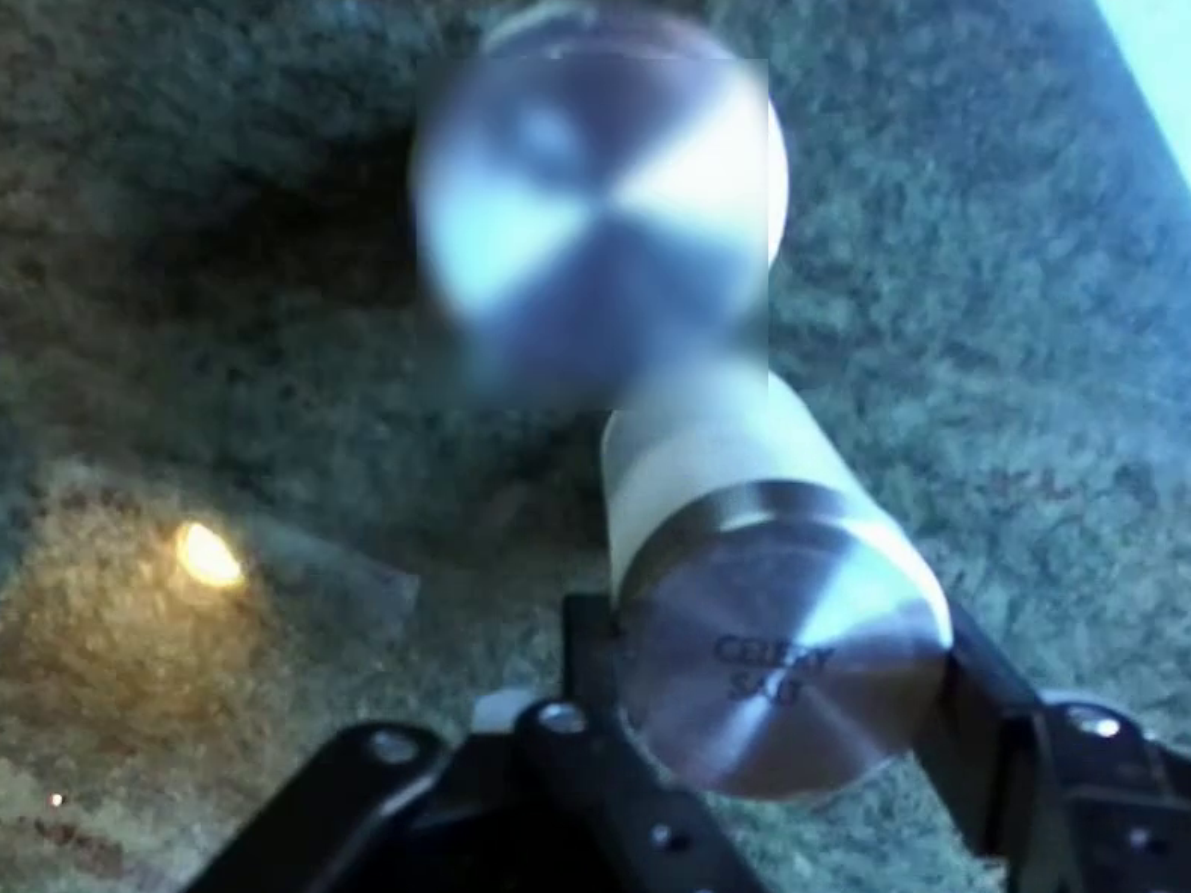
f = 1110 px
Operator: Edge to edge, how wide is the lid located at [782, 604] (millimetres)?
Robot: 43 mm
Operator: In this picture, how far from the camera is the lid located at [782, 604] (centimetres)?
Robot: 14.3 cm
